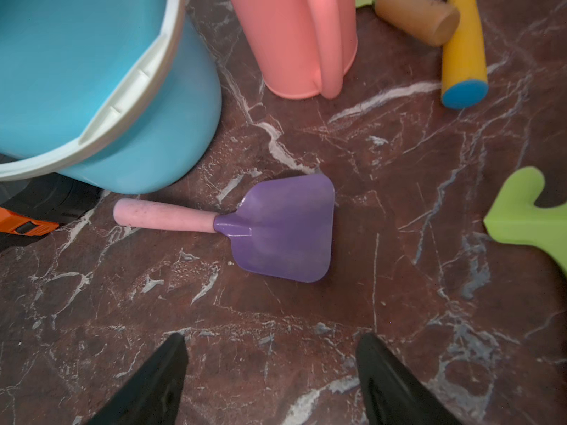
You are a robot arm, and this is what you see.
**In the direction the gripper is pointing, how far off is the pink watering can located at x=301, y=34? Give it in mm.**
143 mm.

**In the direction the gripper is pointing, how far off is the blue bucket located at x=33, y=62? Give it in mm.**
70 mm.

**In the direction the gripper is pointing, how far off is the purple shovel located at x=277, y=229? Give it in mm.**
99 mm.

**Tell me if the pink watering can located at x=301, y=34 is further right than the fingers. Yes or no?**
Yes.

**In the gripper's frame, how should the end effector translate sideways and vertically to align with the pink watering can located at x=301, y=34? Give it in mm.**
Right 20 mm, up 116 mm.

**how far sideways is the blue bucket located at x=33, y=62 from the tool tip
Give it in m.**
Left 0.117 m.

